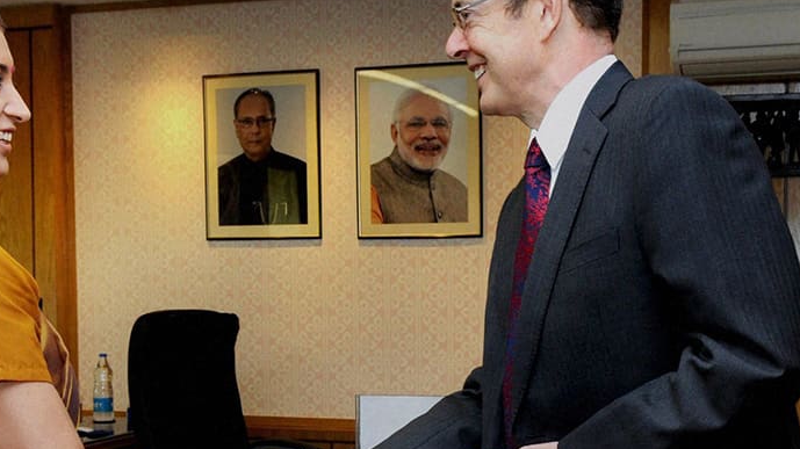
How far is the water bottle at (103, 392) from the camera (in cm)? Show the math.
Opposite edges: (103, 352), (103, 424)
Physical size: about 36.7 cm
Size in the image = 424 - 352 = 72 px
Focal length: about 1200 px
Distance from the camera = focal length * physical size / size in the image = 1200 * 36.7 / 72 = 611.7 cm
